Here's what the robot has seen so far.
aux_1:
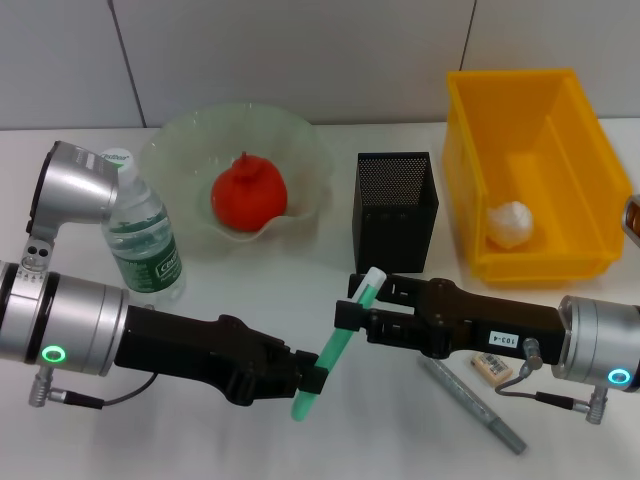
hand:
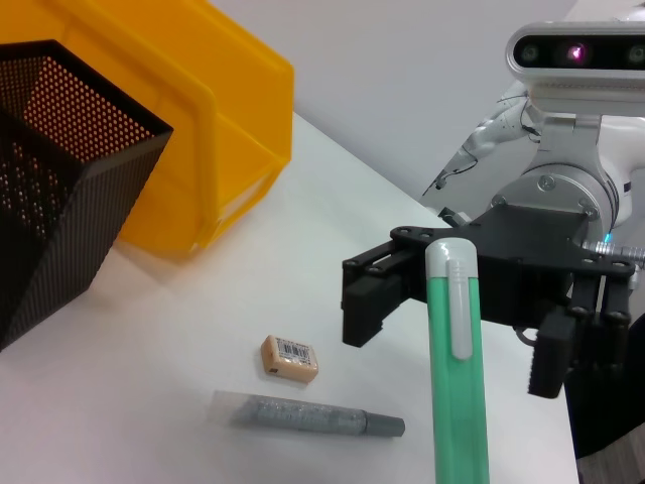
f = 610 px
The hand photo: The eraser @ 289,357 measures 2.3 centimeters across.
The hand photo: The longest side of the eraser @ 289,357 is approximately 3.6 centimeters.
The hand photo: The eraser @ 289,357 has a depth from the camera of 36.7 centimeters.
